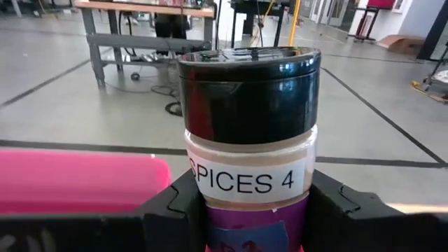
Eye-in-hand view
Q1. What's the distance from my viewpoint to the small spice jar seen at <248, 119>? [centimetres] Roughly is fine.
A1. 6 cm

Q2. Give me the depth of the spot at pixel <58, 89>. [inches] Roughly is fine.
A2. 91 in

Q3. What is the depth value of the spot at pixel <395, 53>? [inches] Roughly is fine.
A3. 202 in

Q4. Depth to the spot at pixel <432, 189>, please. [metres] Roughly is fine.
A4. 1.48 m

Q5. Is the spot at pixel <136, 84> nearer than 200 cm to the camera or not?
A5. No

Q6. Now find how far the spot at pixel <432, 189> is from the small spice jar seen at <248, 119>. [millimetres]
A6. 2013 mm

